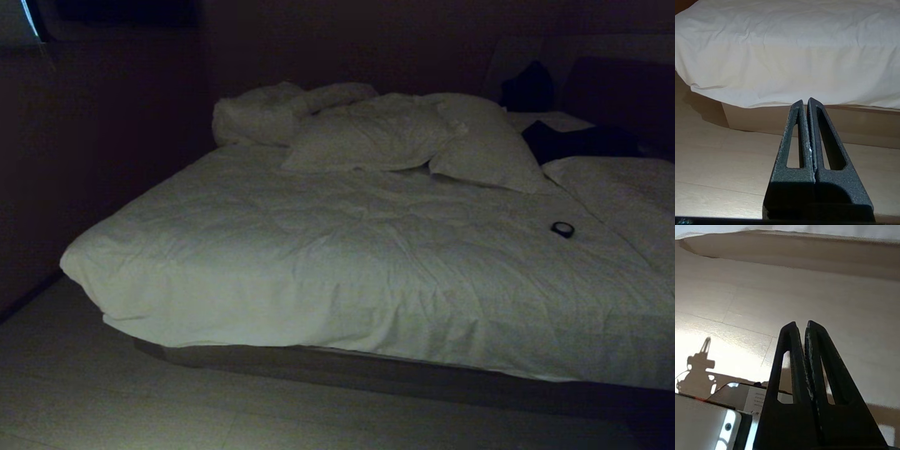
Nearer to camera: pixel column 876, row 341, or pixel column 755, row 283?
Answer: Pixel column 876, row 341.
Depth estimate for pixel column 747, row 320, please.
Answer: Approximately 105.8 cm.
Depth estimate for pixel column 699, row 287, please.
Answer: Approximately 121.4 cm.
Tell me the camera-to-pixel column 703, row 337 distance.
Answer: Approximately 111.2 cm.
